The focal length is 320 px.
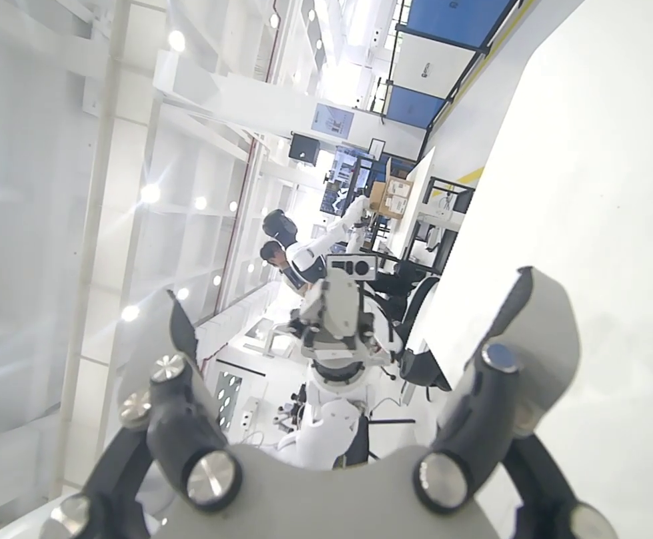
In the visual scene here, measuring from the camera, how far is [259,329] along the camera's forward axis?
6589mm

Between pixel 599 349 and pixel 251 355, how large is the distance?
6364 mm

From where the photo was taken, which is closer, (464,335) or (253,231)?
(464,335)

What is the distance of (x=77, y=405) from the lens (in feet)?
14.686

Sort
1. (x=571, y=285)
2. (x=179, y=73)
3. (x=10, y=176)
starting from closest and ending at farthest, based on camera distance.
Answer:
(x=571, y=285) → (x=10, y=176) → (x=179, y=73)

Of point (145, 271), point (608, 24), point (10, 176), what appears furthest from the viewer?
point (145, 271)

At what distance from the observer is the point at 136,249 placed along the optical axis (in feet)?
14.243

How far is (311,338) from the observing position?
0.938ft

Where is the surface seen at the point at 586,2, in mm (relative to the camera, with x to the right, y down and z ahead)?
(345, -352, 387)

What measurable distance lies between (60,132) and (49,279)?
1.761 meters

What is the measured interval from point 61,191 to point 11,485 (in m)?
3.942

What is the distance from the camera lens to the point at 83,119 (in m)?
3.789

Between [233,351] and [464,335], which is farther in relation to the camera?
[233,351]

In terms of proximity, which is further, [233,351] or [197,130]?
[233,351]

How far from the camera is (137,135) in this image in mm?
4027

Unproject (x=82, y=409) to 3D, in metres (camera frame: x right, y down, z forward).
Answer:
(-3.563, 2.072, 4.481)

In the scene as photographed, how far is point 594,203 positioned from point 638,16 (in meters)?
0.192

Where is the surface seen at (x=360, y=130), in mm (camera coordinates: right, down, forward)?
(576, -2159, 4703)

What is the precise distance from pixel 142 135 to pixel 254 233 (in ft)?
9.411

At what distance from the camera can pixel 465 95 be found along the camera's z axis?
3108 mm

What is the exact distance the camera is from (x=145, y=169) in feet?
13.450

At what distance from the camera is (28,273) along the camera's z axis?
3.567 metres

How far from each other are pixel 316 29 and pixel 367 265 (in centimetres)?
774.3
